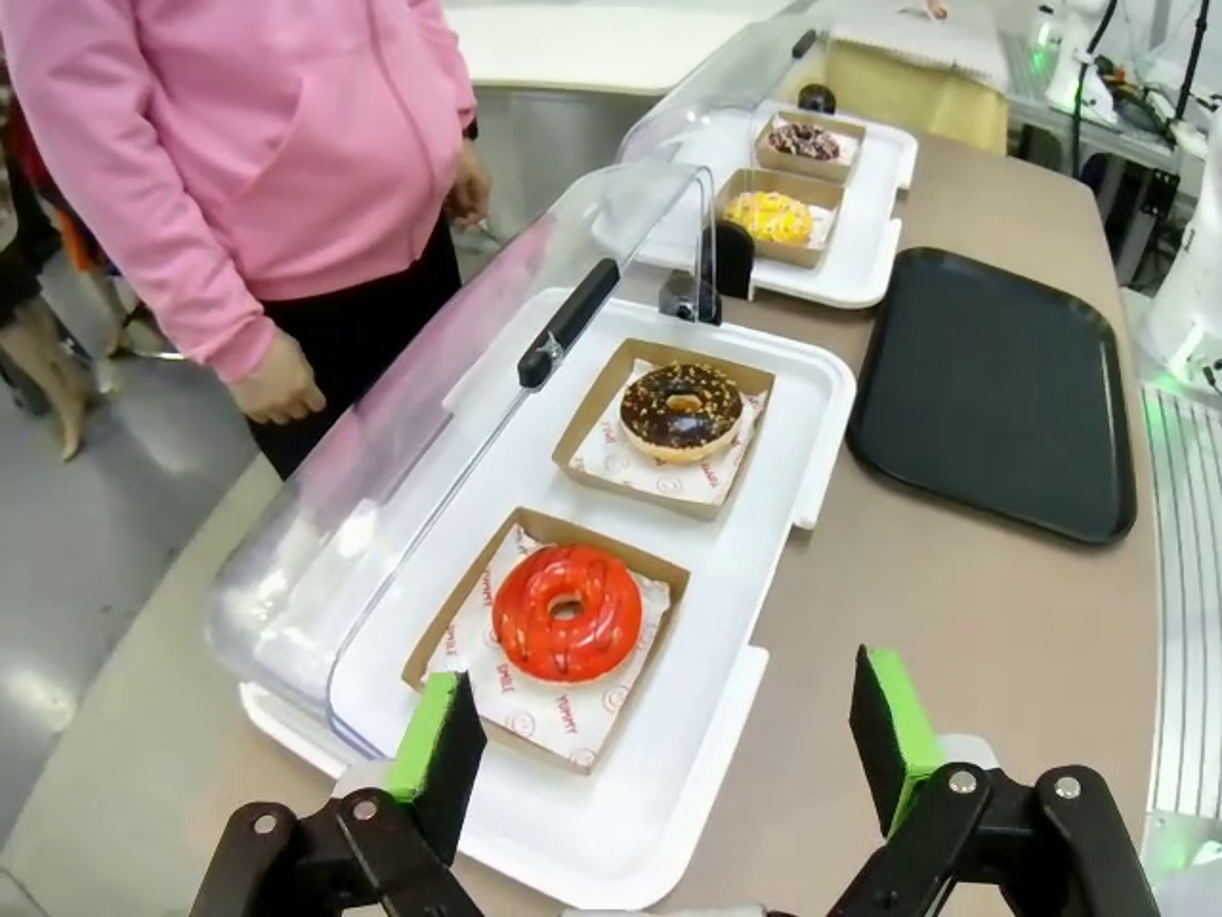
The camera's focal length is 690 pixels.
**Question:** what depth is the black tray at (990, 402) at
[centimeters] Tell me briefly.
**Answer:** From the lens, the black tray at (990, 402) is about 55.6 centimeters away.

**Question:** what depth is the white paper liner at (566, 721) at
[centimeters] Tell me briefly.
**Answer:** From the lens, the white paper liner at (566, 721) is about 40.4 centimeters away.

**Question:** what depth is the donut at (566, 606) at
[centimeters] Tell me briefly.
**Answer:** From the lens, the donut at (566, 606) is about 43.3 centimeters away.

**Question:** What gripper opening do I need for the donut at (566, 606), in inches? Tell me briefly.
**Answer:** The width across the donut at (566, 606) works out to 3.6 inches.

